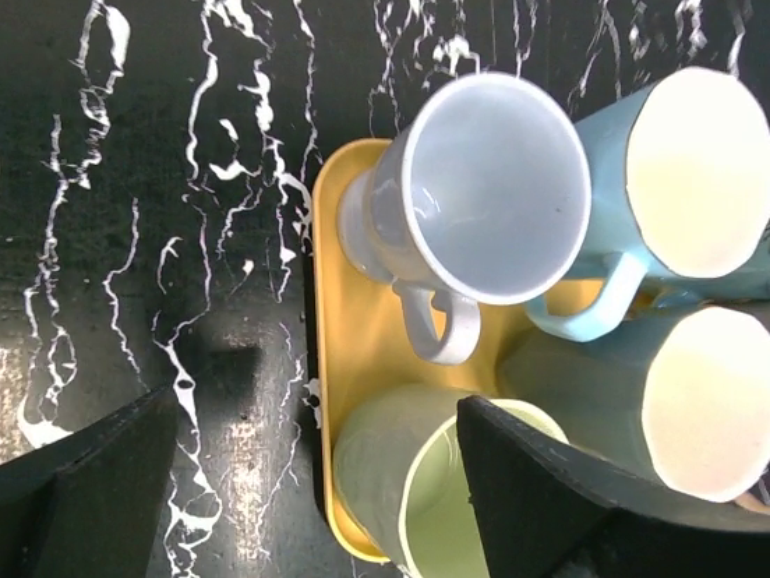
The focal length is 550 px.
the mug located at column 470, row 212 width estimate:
11.0 centimeters
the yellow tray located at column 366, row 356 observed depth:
29.0 centimeters
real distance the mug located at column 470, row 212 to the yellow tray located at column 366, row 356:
9.0 centimeters
